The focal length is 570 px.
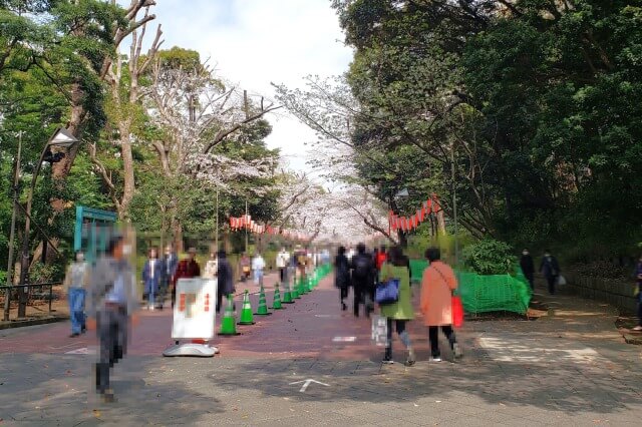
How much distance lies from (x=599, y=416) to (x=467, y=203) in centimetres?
1889

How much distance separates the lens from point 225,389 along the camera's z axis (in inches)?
262

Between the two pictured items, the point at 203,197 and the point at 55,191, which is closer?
the point at 55,191

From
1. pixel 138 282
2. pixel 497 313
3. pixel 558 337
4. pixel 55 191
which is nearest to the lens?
pixel 138 282

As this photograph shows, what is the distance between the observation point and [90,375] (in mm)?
6223

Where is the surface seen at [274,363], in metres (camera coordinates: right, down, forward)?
(-0.68, 2.19, 8.31)

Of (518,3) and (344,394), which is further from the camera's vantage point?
(518,3)

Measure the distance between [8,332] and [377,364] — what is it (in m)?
8.60

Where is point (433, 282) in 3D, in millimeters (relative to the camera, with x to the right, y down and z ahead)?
(1613, 982, 8125)

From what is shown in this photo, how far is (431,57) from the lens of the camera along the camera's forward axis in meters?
20.3

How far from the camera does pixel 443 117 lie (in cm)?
2066

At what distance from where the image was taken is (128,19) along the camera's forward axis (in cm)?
2112

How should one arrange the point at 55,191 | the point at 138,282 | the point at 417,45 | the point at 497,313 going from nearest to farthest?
the point at 138,282
the point at 497,313
the point at 55,191
the point at 417,45

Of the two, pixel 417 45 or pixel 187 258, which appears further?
pixel 417 45

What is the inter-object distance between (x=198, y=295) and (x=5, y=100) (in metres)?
15.8

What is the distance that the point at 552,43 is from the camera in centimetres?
1371

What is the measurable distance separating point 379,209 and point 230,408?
42.2 meters

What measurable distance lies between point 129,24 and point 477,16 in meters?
13.0

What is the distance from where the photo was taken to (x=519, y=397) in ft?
20.2

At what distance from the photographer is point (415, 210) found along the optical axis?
2745cm

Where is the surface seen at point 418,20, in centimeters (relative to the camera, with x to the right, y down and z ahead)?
(372, -734, 2162)

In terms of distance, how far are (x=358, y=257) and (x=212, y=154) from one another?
2583 centimetres

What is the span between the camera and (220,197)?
128 feet
